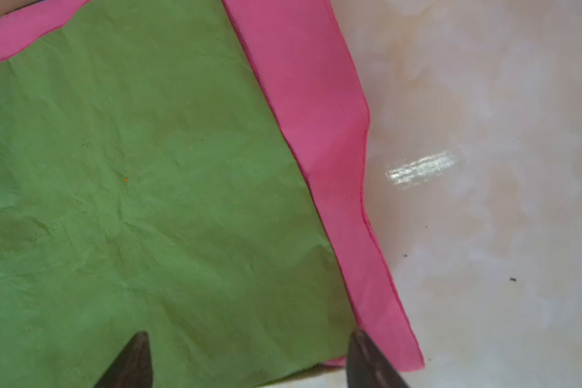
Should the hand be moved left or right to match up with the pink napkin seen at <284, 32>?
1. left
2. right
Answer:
2
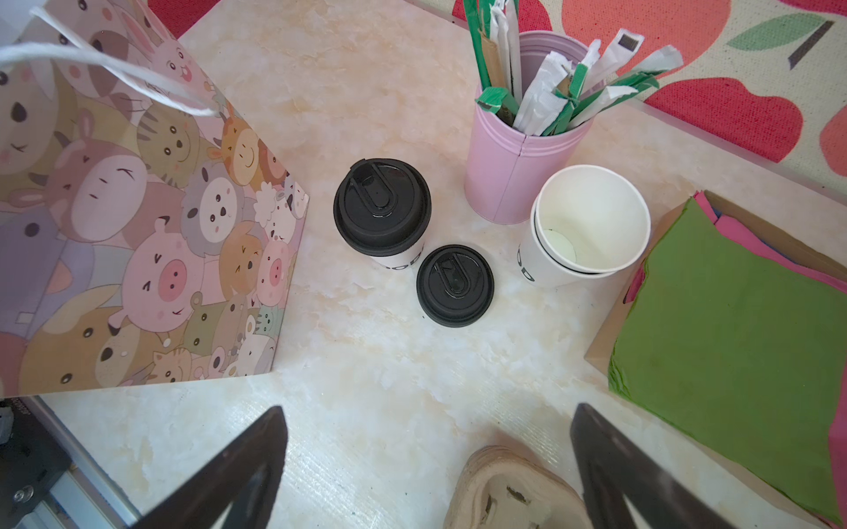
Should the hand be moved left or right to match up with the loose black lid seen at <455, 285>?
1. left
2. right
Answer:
2
